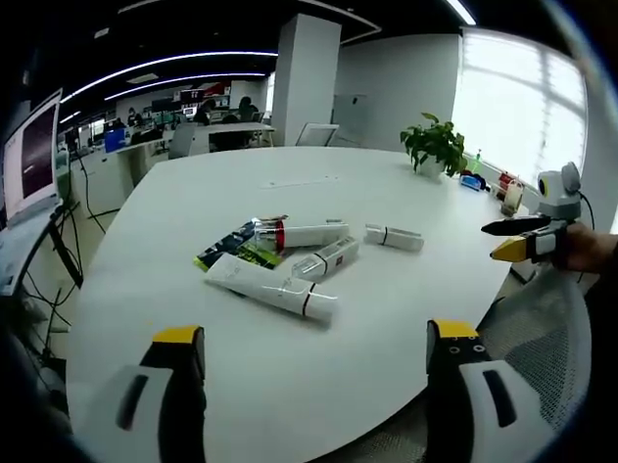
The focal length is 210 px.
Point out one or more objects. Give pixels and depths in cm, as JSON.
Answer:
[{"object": "dark packet", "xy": [237, 248], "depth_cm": 33.5}, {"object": "table", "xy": [192, 202], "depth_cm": 47.7}, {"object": "white bottle", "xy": [326, 259], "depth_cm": 29.6}, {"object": "red collar", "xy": [280, 235], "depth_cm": 33.2}, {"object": "white stick", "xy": [394, 238], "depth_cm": 37.0}, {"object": "white tube", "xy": [270, 286], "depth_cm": 24.9}]

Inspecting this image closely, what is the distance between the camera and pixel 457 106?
1.675m

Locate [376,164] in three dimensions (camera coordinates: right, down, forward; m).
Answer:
(0.338, -0.335, 0.963)

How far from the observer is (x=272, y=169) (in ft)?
2.384

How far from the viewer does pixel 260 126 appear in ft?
8.251

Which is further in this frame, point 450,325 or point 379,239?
point 379,239

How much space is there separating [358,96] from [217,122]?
254.8cm

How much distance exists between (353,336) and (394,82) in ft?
11.054

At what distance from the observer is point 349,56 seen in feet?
9.274

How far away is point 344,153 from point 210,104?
328.5 centimetres

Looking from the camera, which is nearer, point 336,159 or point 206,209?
point 206,209

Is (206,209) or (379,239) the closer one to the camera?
(379,239)

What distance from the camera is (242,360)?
0.602 ft

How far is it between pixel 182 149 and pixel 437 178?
2085mm

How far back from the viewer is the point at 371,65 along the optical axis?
2.509 m

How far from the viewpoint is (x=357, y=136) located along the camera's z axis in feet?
10.670

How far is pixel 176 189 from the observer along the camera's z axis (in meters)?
0.541

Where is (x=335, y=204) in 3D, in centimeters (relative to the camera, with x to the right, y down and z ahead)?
(6.7, -7.0, 52.0)
